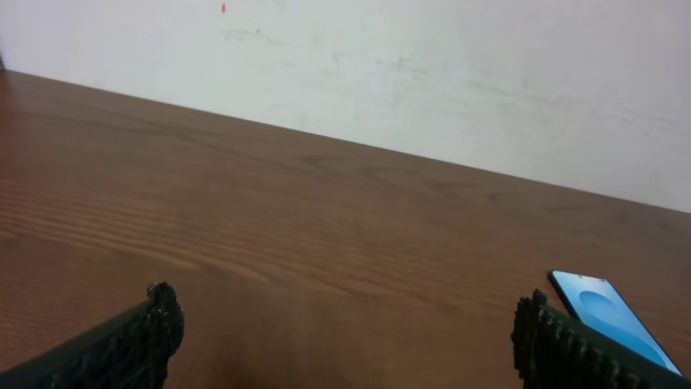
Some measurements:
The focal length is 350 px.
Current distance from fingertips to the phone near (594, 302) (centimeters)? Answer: roughly 39.5 cm
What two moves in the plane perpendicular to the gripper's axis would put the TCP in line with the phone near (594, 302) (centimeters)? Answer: 26.6 cm right / 19.6 cm down
